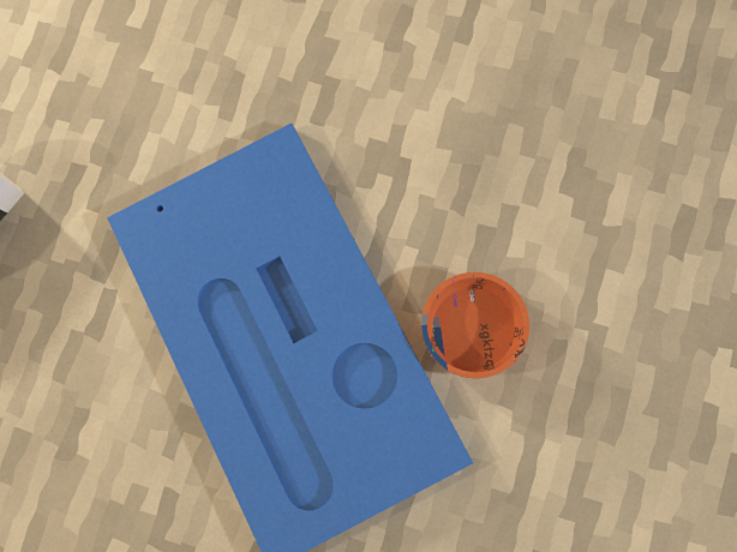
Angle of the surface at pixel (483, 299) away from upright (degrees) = 90
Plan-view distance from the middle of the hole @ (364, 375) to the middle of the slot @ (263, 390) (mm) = 56
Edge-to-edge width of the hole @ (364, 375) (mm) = 36
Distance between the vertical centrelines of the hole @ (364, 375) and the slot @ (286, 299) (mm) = 61
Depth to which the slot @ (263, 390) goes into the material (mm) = 5
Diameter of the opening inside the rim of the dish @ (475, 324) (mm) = 52
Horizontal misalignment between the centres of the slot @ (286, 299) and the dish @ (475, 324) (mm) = 105
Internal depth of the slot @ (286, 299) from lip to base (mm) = 8
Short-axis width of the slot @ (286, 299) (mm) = 15
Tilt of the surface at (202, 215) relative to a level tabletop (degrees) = 0
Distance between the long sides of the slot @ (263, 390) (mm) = 26
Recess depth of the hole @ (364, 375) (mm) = 5
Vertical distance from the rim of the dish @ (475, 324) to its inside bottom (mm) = 14
